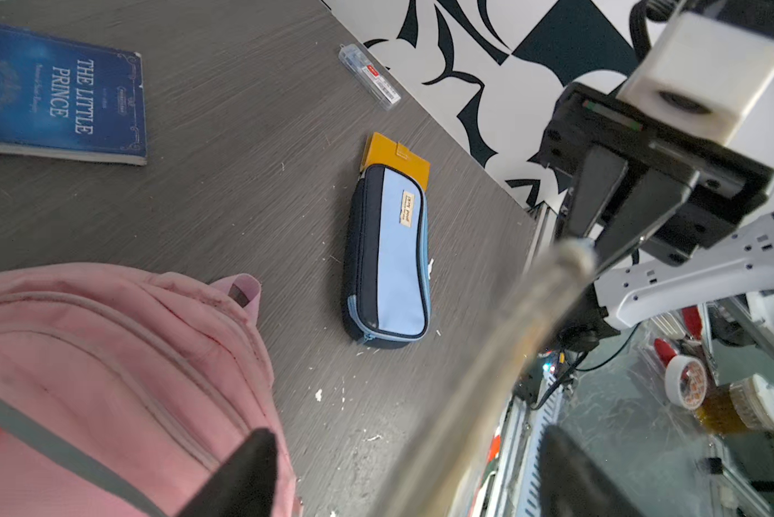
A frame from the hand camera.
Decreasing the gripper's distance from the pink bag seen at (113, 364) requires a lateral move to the left.
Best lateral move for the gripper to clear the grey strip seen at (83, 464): right.
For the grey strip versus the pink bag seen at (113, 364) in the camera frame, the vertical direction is down.
